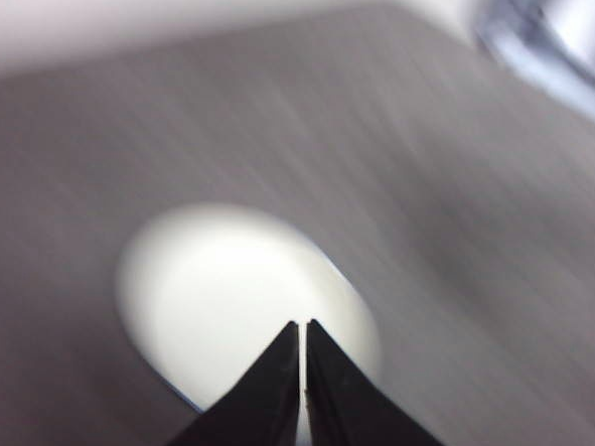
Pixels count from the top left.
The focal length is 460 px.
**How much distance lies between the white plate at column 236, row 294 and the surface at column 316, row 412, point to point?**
33.9 centimetres

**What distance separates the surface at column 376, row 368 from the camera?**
41.9 centimetres

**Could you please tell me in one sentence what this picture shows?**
It is a very blurry view of a round white object, which looks like a plate, on a dark greyish-brown surface, with dark gripper fingers at the bottom edge.

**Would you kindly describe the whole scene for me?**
The photo is strongly blurred and shows a wide, dark greyish-brown surface with a round white object, probably a plate, resting on it. Two dark, pointed gripper fingers reach in from the bottom edge. Paler areas lie beyond the surface at the top, with an indistinct bluish-grey and white shape in the upper right corner.

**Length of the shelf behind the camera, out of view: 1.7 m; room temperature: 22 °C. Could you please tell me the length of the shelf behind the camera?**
It is 1.7 m.

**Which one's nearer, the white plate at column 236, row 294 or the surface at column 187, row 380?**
the surface at column 187, row 380

